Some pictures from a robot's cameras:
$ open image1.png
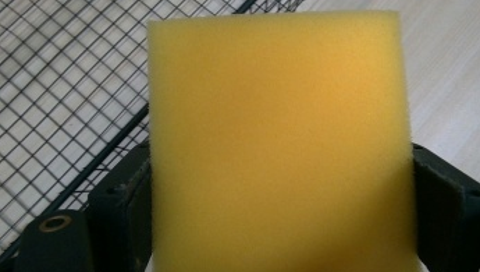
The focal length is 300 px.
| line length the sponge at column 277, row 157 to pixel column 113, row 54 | 7.5in |
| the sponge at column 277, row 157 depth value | 2.7in |
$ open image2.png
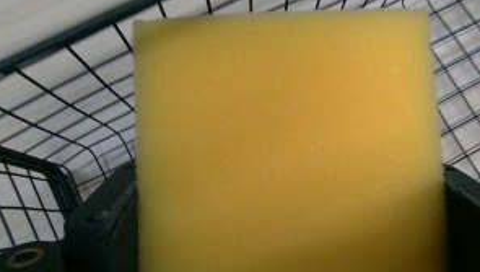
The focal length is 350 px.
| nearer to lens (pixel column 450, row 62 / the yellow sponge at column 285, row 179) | the yellow sponge at column 285, row 179 |
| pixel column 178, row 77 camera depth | 2.8in |
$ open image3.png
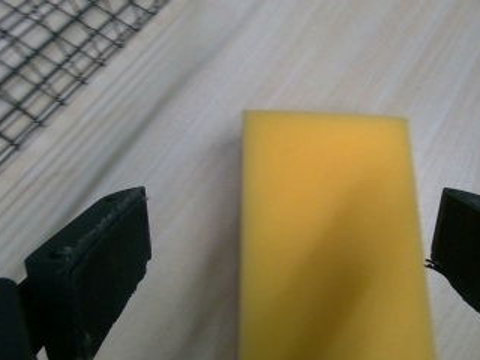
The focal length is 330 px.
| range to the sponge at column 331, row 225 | 4.6in |
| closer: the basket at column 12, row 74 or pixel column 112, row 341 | pixel column 112, row 341 |
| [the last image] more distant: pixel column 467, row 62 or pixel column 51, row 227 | pixel column 467, row 62 |
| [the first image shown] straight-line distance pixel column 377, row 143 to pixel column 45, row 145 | 8.5in |
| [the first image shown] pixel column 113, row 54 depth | 8.6in |
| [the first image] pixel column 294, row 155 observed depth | 2.7in |
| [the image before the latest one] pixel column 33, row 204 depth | 6.1in |
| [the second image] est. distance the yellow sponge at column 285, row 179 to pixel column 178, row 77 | 1.1in |
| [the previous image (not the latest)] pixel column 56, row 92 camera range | 6.6in |
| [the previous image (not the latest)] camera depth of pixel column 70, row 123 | 6.4in |
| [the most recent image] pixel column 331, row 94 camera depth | 6.6in |
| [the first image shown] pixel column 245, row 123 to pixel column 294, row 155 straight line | 0.5in |
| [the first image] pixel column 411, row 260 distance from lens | 2.9in |
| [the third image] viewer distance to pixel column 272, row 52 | 6.7in |
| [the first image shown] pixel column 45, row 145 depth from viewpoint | 8.3in |
